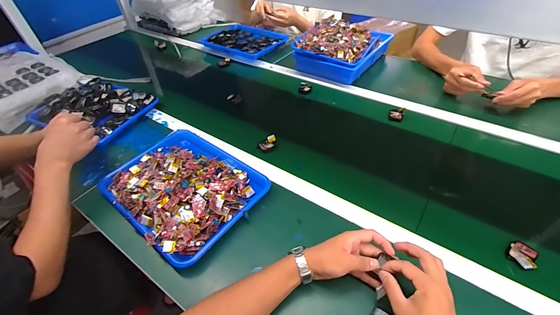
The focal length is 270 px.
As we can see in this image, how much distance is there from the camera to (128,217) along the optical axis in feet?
1.768

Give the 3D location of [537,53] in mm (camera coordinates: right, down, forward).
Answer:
(782, -316, 826)

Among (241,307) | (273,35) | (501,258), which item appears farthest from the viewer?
(273,35)

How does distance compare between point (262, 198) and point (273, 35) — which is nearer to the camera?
point (262, 198)

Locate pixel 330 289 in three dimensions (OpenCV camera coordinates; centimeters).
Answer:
(8.3, 21.7, 44.8)

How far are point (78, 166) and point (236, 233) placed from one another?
45.7cm

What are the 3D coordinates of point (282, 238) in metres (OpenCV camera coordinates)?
(0.004, 0.156, 0.522)

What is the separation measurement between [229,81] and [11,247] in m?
1.383

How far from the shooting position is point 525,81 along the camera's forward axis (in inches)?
27.96

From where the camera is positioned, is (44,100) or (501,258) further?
(44,100)

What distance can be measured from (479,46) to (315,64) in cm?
56.3

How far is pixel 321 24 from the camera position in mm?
1011

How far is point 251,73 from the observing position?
1.070m

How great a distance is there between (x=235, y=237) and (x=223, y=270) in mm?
62

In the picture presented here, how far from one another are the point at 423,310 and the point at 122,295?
719 mm

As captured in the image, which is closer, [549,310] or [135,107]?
[549,310]

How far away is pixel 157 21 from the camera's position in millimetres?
1281

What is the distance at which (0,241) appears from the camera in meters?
0.491

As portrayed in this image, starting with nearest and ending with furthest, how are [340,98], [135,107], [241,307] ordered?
[241,307]
[135,107]
[340,98]

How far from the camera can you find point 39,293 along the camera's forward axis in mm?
475

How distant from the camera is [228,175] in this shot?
0.613m

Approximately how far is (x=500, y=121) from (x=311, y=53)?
1.922 feet

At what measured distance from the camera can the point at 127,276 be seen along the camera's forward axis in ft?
2.288
